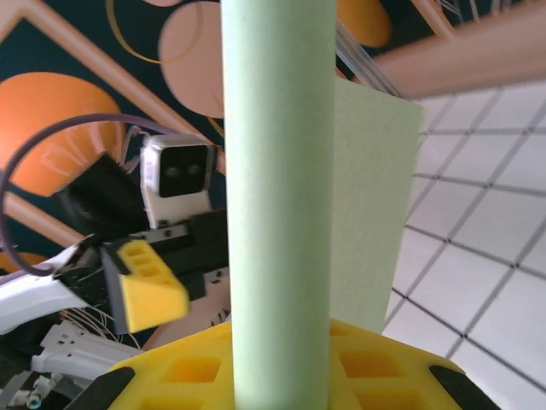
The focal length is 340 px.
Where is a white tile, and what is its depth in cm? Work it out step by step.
Pixel: (461, 278)
Edges: (436, 314), (477, 255)
Apparent size = √((477 − 436)² + (314 − 255)²) = 72 px
Physical size ≈ 9.2 cm
Depth = focal length × physical size / apparent size = 340 × 9.2 / 72 = 43.4 cm
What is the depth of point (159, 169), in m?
0.242
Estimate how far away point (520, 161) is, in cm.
46.3
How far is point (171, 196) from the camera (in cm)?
26.1
